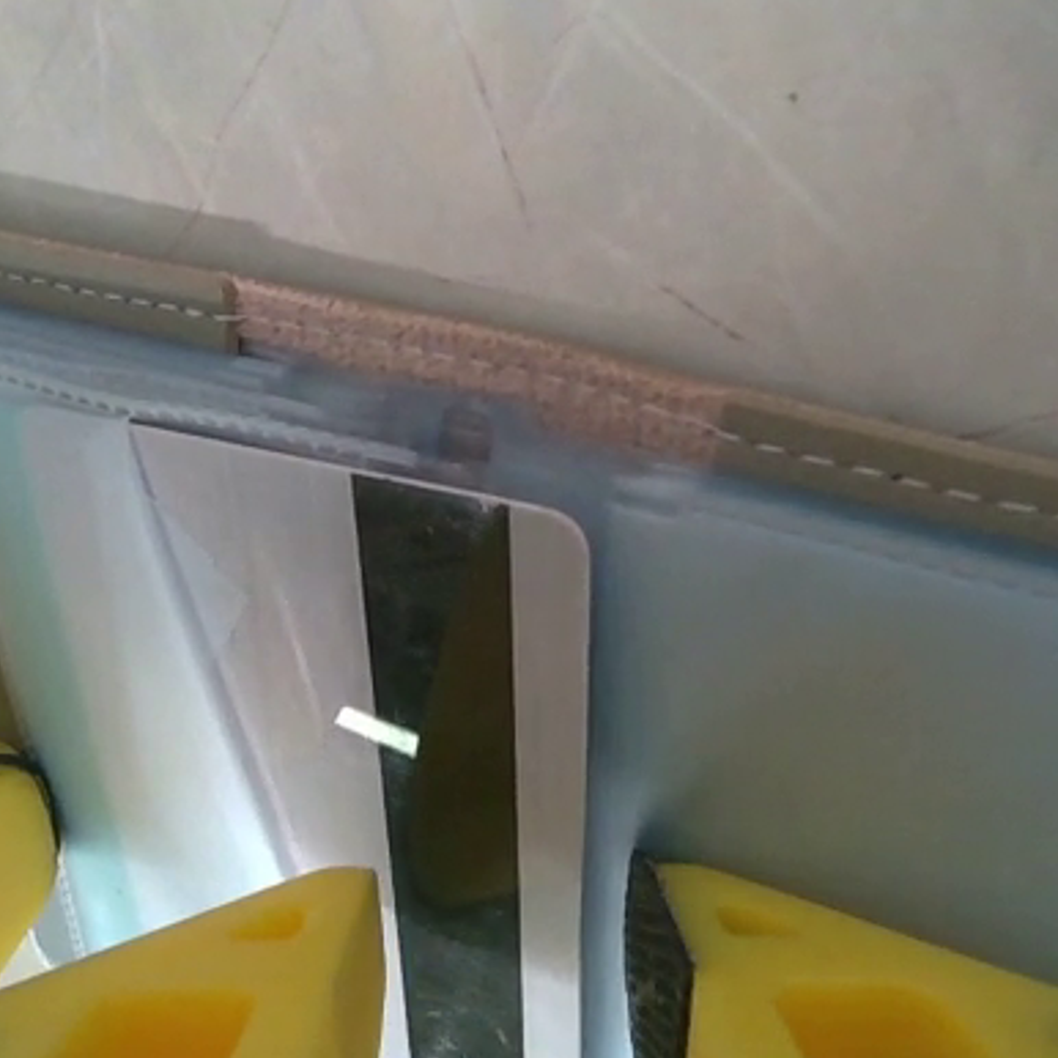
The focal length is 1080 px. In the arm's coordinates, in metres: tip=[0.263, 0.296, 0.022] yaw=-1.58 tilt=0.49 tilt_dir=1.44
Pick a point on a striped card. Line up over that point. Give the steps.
Striped card: at (450, 730)
Going straight down, the gripper lands at: (544, 871)
Offset right in the picture ≈ -0.009 m
Offset up in the picture ≈ 0.013 m
Picture right, in the arm's axes = (cos(yaw), sin(yaw)) = (cos(-1.58), sin(-1.58)) = (-0.009, -1.000)
Picture up, in the arm's axes = (-sin(yaw), cos(yaw)) = (1.000, -0.009)
Move = offset right × picture right + offset up × picture up = -0.009 × (-0.009, -1.000) + 0.013 × (1.000, -0.009) = (0.013, 0.009) m
New position = tip + move = (0.263, 0.296) + (0.013, 0.009) = (0.276, 0.305) m
Length of the move = √(0.013² + 0.009²) = 0.016 m
Lined up before the move (within 0.02 m)? 0.016 < 0.02, so yes
